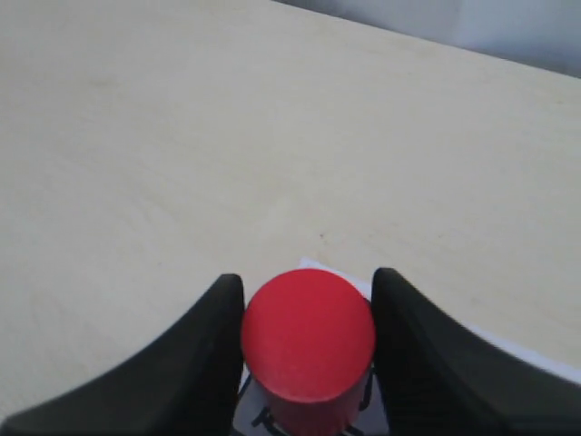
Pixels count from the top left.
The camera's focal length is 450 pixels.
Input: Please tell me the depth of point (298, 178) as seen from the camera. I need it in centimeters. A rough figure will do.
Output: Estimated at 22 centimeters.
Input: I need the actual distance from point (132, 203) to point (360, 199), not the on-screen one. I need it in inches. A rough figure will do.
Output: approx 4 inches
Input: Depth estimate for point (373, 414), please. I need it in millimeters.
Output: That's 152 millimeters.
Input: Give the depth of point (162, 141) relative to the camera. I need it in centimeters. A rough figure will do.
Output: 24 centimeters from the camera.
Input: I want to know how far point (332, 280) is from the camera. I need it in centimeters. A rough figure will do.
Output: The depth is 12 centimeters.
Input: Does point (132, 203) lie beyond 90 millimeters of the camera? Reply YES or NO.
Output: YES
